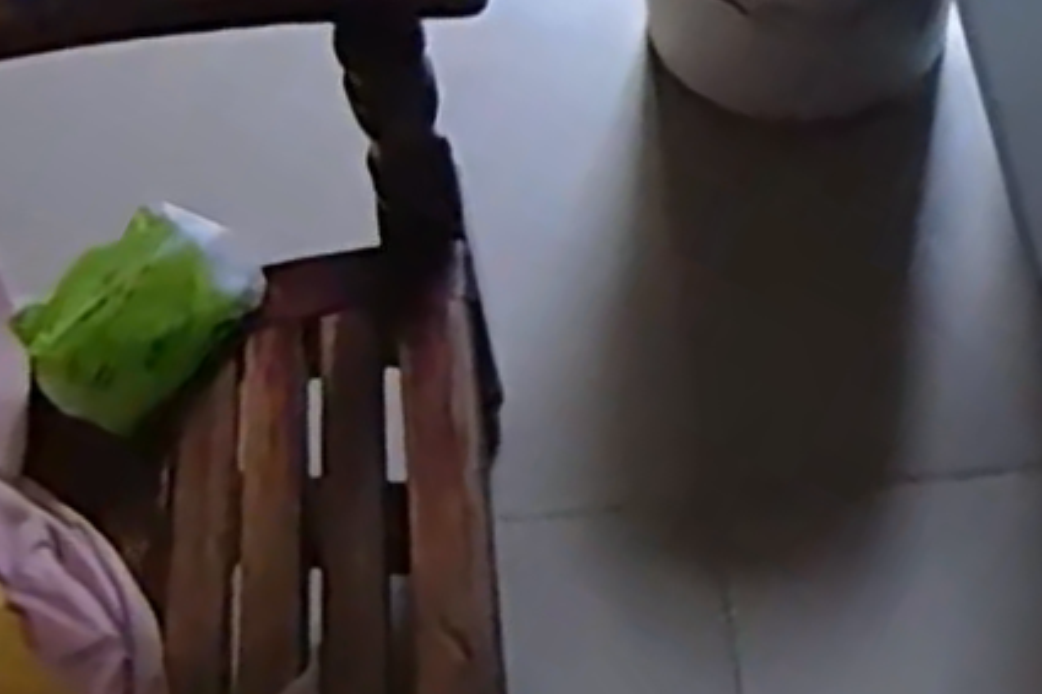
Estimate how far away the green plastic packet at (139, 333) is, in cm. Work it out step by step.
Opposite edges: (47, 399), (230, 231)
Physical size ≈ 13.8 cm
Size in the image = sqrt((230 - 47)^2 + (399 - 231)^2) = 248 px
Focal length ≈ 1470 px
Depth = focal length * physical size / size in the image = 1470 * 13.8 / 248 = 81.8 cm
